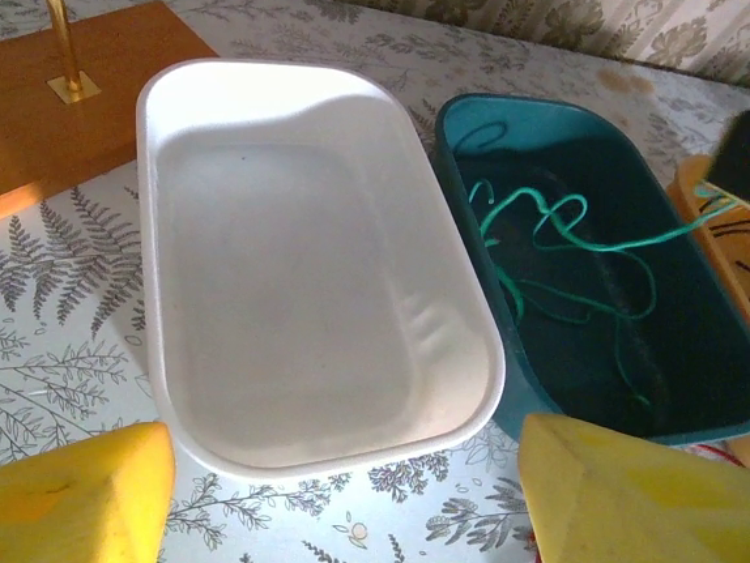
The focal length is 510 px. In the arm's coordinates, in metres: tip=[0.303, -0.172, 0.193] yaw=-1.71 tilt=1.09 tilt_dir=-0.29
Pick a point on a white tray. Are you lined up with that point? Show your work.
White tray: pixel (324, 341)
Going straight down, the gripper lands at: (240, 546)
Offset right in the picture: about 0.038 m
Offset up in the picture: about 0.105 m
Picture right, in the arm's axes = (cos(yaw), sin(yaw)) = (cos(-1.71), sin(-1.71)) = (-0.139, -0.990)
Picture up, in the arm's axes = (-sin(yaw), cos(yaw)) = (0.990, -0.139)
Move = offset right * picture right + offset up * picture up = 0.038 * (-0.139, -0.990) + 0.105 * (0.990, -0.139) = (0.099, -0.052) m
Target = tip + move = (0.303, -0.172) + (0.099, -0.052) = (0.402, -0.224) m
Length of the move = sqrt(0.099^2 + (-0.052)^2) = 0.112 m
Lined up (within 0.02 m)? 0.112 >= 0.02, so no
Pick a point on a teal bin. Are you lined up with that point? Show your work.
Teal bin: pixel (685, 355)
Going straight down, the gripper lands at: (240, 546)
Offset right in the picture: about 0.269 m
Offset up in the picture: about 0.107 m
Picture right, in the arm's axes = (cos(yaw), sin(yaw)) = (cos(-1.71), sin(-1.71)) = (-0.139, -0.990)
Picture up, in the arm's axes = (-sin(yaw), cos(yaw)) = (0.990, -0.139)
Move = offset right * picture right + offset up * picture up = 0.269 * (-0.139, -0.990) + 0.107 * (0.990, -0.139) = (0.069, -0.281) m
Target = tip + move = (0.303, -0.172) + (0.069, -0.281) = (0.372, -0.453) m
Length of the move = sqrt(0.069^2 + (-0.281)^2) = 0.289 m
Lined up (within 0.02 m)? 0.289 >= 0.02, so no
